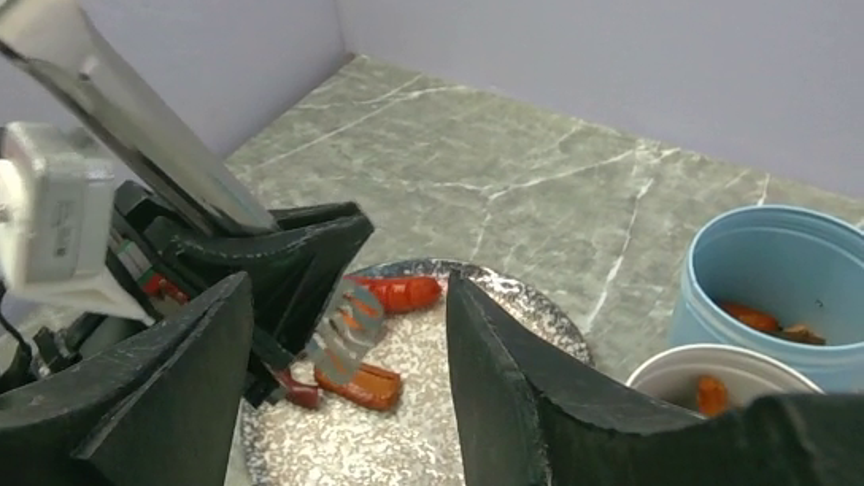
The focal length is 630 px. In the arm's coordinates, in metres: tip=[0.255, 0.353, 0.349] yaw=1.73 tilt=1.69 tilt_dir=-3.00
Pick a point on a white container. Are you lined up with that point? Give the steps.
White container: pixel (748, 374)
Where the gripper would land if lowered vertically: below the image
Error right in the image ≈ 0.168 m
Error up in the image ≈ 0.085 m
Image right, in the arm's axes = (cos(yaw), sin(yaw)) = (cos(1.73), sin(1.73)) = (-0.159, 0.987)
Image up, in the arm's axes = (-sin(yaw), cos(yaw)) = (-0.987, -0.159)
Move = error right × image right + error up × image up = 0.168 × (-0.159, 0.987) + 0.085 × (-0.987, -0.159) = (-0.111, 0.152) m
Target = tip + move = (0.255, 0.353) + (-0.111, 0.152) = (0.144, 0.505) m
Distance to move = √((-0.111)² + 0.152²) = 0.188 m
Lined up (within 0.02 m)? 0.188 ≥ 0.02, so no
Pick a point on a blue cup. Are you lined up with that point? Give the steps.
Blue cup: pixel (788, 262)
Where the gripper would land if lowered vertically: below the image
Error right in the image ≈ 0.234 m
Error up in the image ≈ 0.175 m
Image right, in the arm's axes = (cos(yaw), sin(yaw)) = (cos(1.73), sin(1.73)) = (-0.159, 0.987)
Image up, in the arm's axes = (-sin(yaw), cos(yaw)) = (-0.987, -0.159)
Move = error right × image right + error up × image up = 0.234 × (-0.159, 0.987) + 0.175 × (-0.987, -0.159) = (-0.210, 0.203) m
Target = tip + move = (0.255, 0.353) + (-0.210, 0.203) = (0.045, 0.556) m
Distance to move = √((-0.210)² + 0.203²) = 0.292 m
Lined up (within 0.02 m)? 0.292 ≥ 0.02, so no
